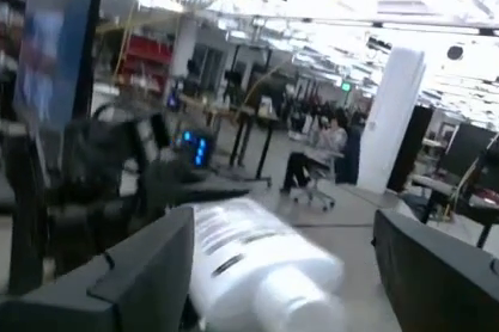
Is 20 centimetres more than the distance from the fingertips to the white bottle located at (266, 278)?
Yes
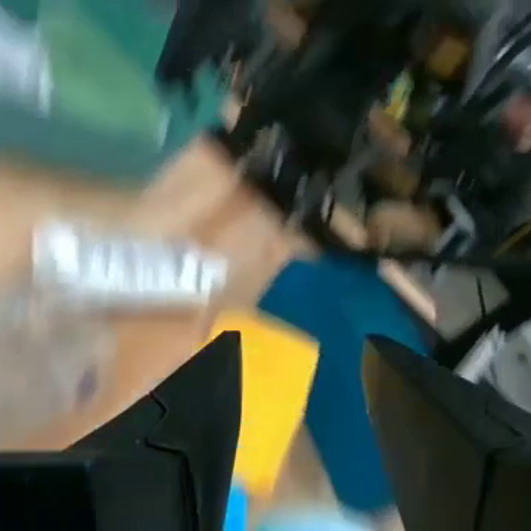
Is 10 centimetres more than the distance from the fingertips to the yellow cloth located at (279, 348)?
No
